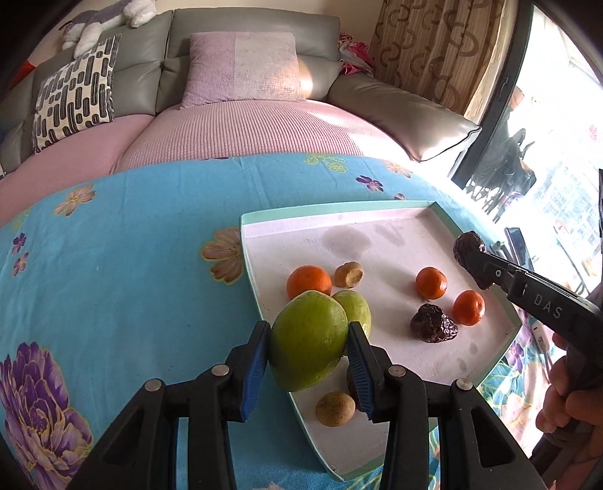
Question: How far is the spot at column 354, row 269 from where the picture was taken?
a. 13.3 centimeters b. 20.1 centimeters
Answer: b.

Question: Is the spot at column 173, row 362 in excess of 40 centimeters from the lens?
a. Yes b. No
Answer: b.

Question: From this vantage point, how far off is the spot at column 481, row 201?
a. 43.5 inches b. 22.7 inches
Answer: a.

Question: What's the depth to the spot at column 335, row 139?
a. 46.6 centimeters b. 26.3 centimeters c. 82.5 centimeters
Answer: a.

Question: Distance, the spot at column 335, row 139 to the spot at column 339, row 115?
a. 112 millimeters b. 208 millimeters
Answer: b.

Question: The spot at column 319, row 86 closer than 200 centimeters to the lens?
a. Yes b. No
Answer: a.

